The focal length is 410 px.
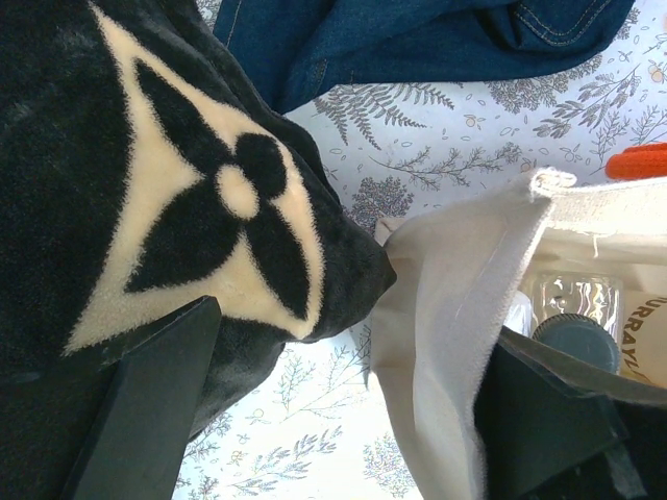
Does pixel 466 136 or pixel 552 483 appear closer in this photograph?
pixel 552 483

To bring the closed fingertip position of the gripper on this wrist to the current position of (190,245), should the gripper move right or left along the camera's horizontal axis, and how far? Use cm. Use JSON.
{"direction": "left", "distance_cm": 5.1}

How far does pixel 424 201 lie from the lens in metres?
0.34

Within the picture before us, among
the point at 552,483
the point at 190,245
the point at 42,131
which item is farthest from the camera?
the point at 190,245

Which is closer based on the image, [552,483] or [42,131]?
[552,483]

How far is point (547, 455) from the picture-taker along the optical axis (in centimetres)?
7.5

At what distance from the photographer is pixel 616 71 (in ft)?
1.15

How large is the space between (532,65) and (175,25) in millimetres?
272

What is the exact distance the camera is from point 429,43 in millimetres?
320

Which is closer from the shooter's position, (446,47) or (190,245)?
(190,245)

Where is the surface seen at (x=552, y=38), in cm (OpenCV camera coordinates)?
(17.1, -17.2, 31.6)

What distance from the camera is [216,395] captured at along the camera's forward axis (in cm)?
19.4

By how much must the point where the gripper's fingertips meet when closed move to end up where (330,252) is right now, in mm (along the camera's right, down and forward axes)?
(1, -20, 55)

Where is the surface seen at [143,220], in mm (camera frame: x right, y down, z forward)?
(-68, -12, 141)

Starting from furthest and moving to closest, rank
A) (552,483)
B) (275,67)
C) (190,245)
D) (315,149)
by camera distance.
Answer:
(275,67) → (315,149) → (190,245) → (552,483)

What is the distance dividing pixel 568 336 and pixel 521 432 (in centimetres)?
11.8

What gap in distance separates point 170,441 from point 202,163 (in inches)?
4.04

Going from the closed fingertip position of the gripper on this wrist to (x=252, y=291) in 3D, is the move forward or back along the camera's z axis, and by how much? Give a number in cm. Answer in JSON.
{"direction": "forward", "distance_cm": 2.1}

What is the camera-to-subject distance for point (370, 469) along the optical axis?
14.06 inches

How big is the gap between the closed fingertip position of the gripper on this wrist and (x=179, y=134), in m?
0.09

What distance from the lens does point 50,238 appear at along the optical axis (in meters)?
0.12

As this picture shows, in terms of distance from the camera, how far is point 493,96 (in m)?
0.34

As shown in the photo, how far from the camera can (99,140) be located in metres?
0.14

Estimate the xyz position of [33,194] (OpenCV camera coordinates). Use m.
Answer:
(-0.092, -0.019, 0.122)

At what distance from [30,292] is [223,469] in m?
0.28

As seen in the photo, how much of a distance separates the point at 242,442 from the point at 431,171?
28.3cm

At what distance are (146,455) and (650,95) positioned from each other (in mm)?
456
